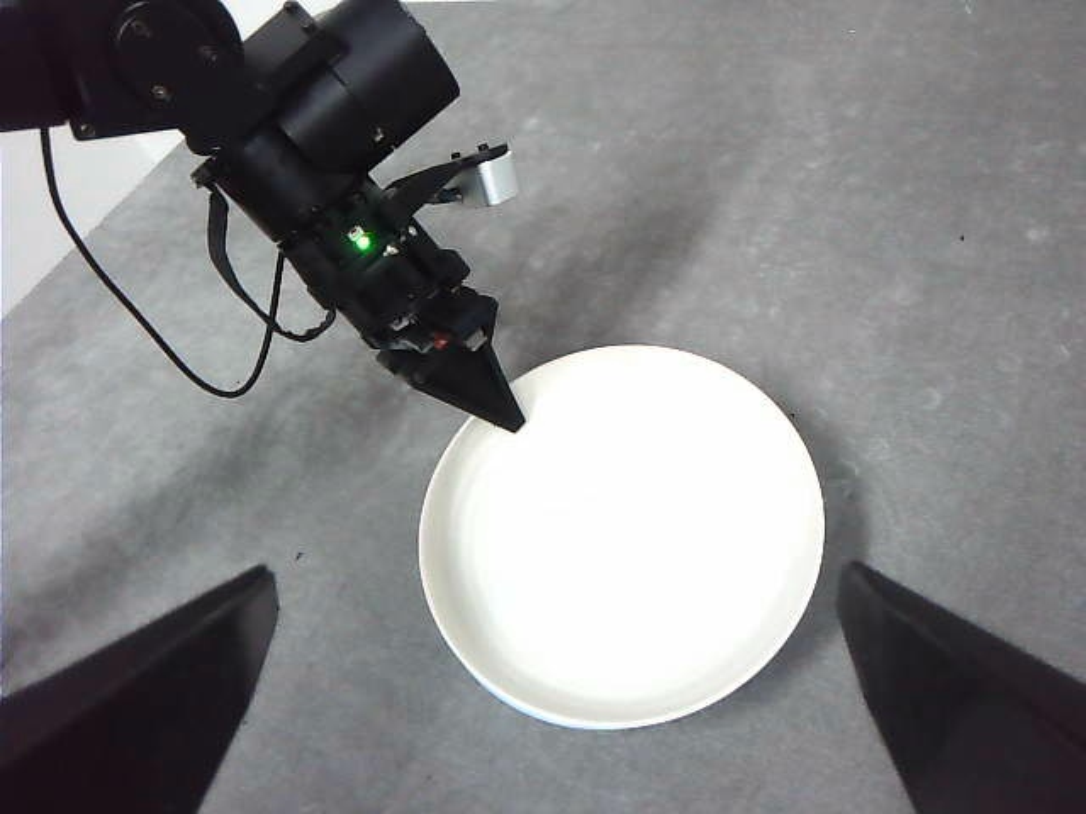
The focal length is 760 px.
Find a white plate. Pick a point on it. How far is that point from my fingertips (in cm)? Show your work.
Where the fingertips would meet: at (562, 588), depth ≈ 12.3 cm
White plate: at (620, 551), depth ≈ 40.7 cm
Ahead = object depth − fingertip depth = 40.7 − 12.3 = 28.4 cm
Right of the fingertips ≈ 3.3 cm
Down from the fingertips ≈ 4.9 cm
Distance = √(ahead² + right² + down²) = √(28.4² + 3.3² + 4.9²) = 29.0 cm
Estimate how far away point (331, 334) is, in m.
0.589
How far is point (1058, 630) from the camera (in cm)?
34.0
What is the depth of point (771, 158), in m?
0.570
